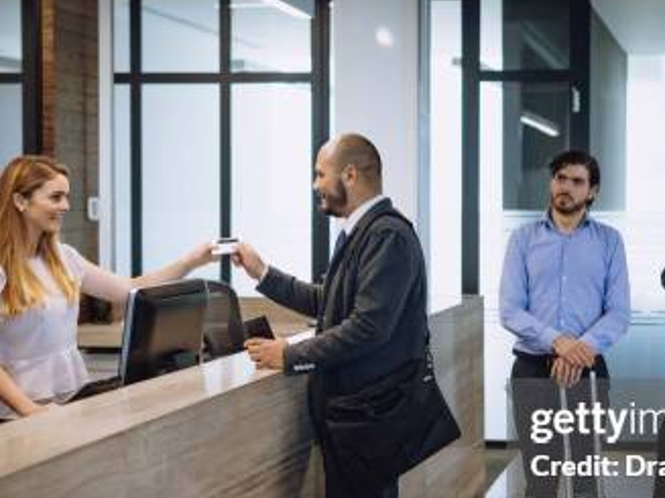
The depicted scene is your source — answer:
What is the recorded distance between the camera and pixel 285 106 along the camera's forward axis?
842 cm

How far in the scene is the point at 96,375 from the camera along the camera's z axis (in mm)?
6932

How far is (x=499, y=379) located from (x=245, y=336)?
12.3 ft

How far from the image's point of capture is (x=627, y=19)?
842 centimetres

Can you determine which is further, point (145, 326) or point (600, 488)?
point (600, 488)

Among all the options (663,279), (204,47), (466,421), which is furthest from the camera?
(204,47)

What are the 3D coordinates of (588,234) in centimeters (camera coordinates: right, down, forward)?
(86, -5, 483)

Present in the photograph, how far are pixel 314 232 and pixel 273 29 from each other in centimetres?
120

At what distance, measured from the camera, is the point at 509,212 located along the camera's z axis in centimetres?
851

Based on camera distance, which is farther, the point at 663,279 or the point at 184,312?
the point at 663,279

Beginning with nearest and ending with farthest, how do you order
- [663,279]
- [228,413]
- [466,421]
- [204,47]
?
[228,413] < [663,279] < [466,421] < [204,47]

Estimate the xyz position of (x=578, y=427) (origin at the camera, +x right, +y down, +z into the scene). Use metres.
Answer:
(0.80, 0.58, 4.63)

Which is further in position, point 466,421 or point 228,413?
point 466,421

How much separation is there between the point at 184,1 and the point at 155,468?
6.05m

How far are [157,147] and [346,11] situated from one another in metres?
1.58

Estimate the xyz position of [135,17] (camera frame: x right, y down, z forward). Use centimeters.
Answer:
(-114, -134, 844)

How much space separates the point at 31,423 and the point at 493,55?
625 cm

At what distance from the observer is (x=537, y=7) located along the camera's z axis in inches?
333

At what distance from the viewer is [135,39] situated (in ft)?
27.7

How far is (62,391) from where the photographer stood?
374cm

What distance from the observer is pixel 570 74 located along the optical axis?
8.37 meters

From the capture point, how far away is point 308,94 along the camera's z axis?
840cm

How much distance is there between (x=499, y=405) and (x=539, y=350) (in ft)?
12.8
